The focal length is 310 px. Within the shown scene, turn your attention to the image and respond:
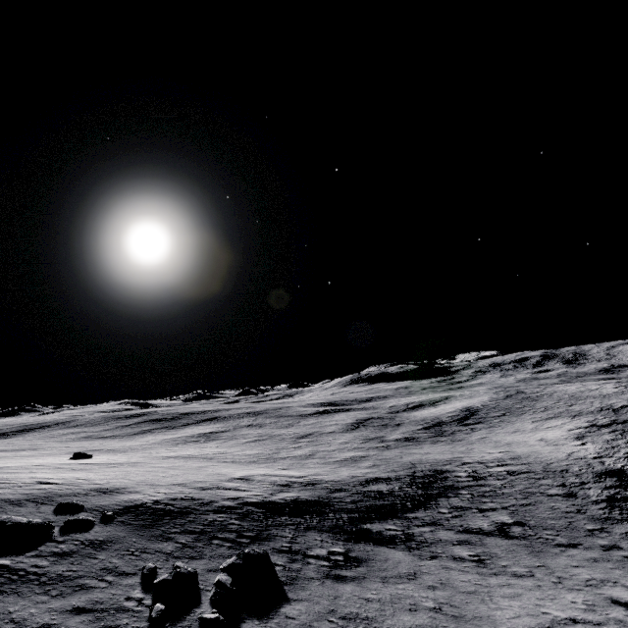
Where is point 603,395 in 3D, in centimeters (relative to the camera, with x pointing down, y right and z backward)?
(1391, 4923, -5331)

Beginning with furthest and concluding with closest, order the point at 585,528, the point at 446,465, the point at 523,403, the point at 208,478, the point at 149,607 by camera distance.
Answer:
the point at 523,403
the point at 446,465
the point at 208,478
the point at 585,528
the point at 149,607

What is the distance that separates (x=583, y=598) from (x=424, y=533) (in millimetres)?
6520

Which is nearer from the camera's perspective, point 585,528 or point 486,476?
point 585,528

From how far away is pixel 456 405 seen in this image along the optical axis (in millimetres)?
65188

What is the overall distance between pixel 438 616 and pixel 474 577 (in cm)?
373

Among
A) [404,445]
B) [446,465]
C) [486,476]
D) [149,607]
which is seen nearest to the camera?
[149,607]

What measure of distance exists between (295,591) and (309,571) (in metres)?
1.42

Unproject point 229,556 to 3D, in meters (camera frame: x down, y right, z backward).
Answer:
(9.64, -3.37, -12.46)

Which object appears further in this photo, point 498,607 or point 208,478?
point 208,478

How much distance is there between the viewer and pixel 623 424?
1487 inches

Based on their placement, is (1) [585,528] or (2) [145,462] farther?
(2) [145,462]

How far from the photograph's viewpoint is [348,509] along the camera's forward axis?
19172 millimetres

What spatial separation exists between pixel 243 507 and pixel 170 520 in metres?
4.28

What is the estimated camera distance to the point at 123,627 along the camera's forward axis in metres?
8.16

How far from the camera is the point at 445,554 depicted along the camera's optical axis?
47.8 ft

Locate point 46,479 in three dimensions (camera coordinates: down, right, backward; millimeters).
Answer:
(9774, -15807, -18562)

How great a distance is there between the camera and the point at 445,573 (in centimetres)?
1300

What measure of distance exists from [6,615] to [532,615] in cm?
1562

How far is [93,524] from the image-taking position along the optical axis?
13.5 metres

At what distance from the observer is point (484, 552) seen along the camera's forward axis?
14875mm

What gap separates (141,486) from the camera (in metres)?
19.3

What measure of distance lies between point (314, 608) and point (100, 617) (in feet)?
20.0
